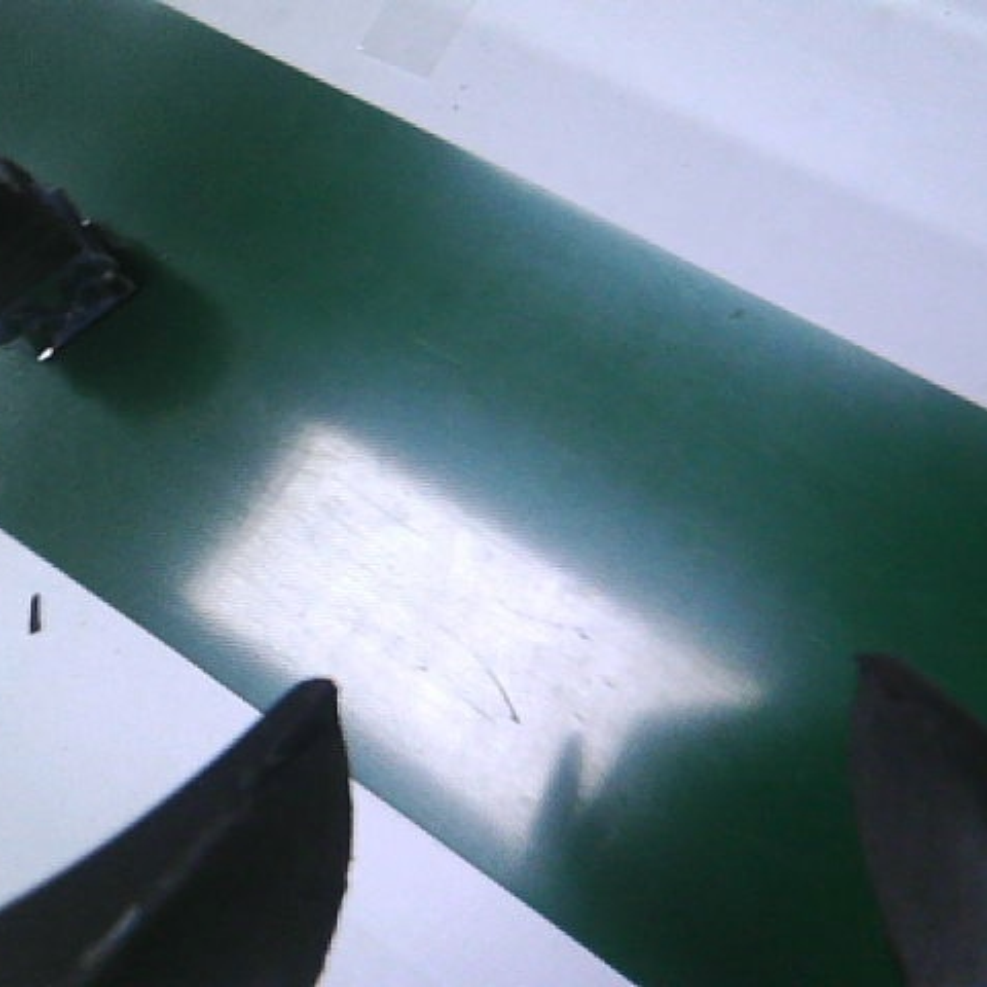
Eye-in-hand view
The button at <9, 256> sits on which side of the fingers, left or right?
left
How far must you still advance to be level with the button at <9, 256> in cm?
15.1
